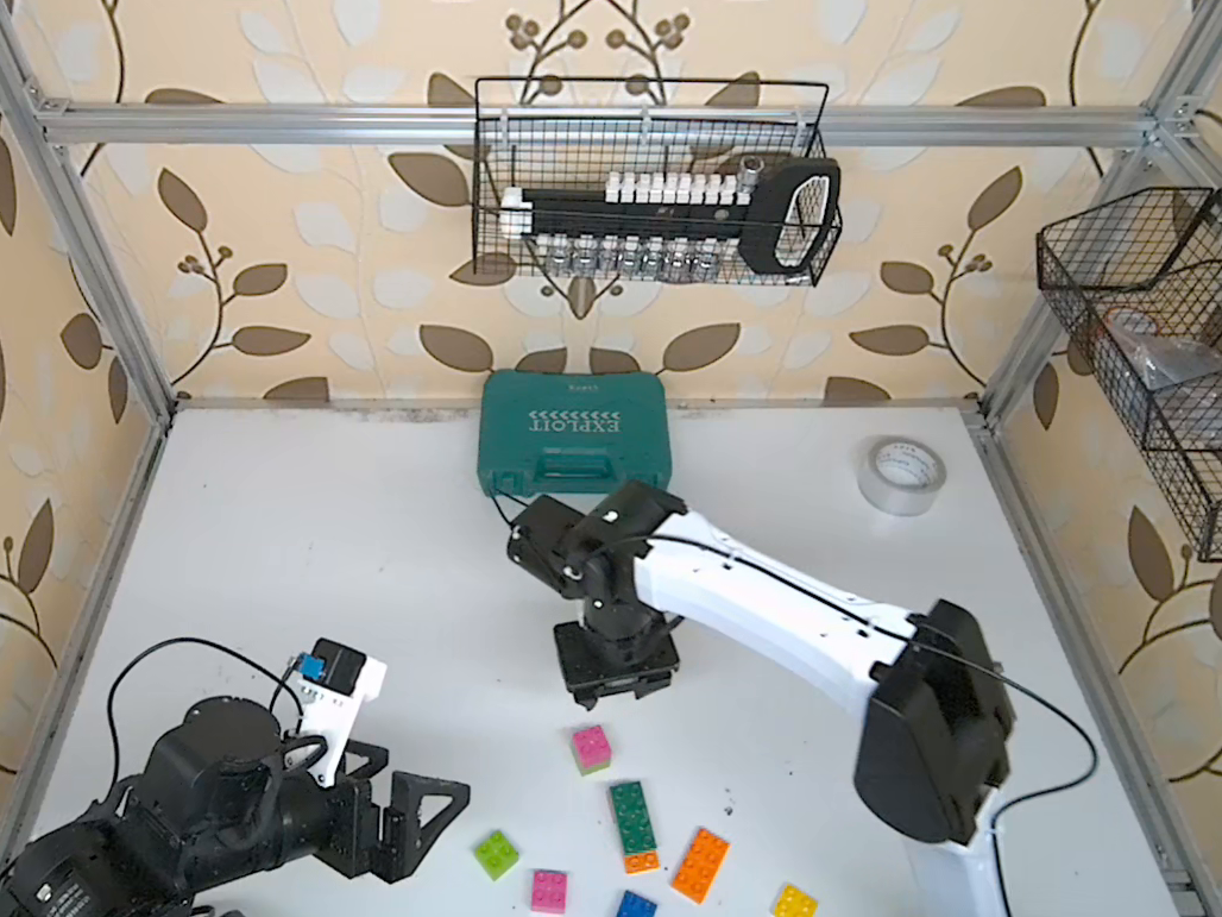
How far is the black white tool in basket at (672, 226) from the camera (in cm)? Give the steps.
Edge pixels: (670, 171), (674, 281)
Actual span ≈ 11.2 cm
Span in pixels = √((674 − 670)² + (281 − 171)²) = 110 px
Focal length ≈ 870 px
Distance = focal length × actual span / span in pixels = 870 × 11.2 / 110 = 88.6 cm
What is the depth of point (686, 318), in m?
1.157
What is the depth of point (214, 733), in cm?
49.2
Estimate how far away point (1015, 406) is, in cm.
123.0
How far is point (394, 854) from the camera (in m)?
0.574
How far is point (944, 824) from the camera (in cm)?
51.4
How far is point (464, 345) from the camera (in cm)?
118.3
